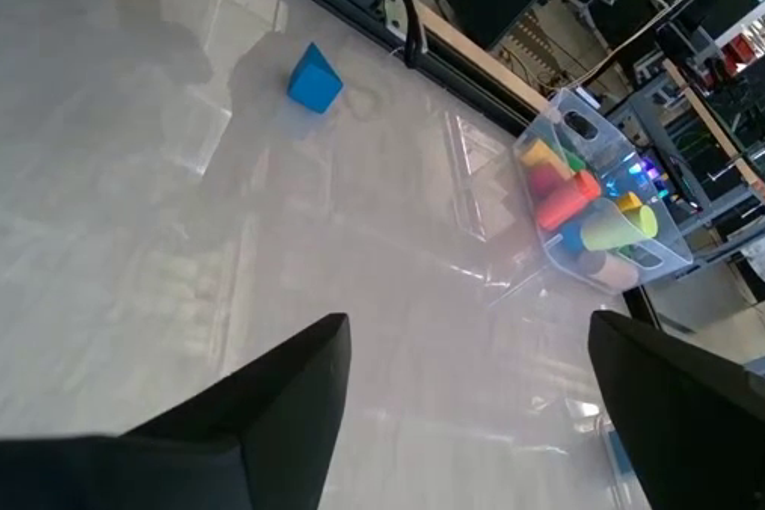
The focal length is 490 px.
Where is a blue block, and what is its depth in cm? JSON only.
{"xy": [316, 83], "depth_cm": 33.4}
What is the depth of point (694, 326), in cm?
320.8
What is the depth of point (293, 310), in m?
0.248
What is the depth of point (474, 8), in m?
3.296
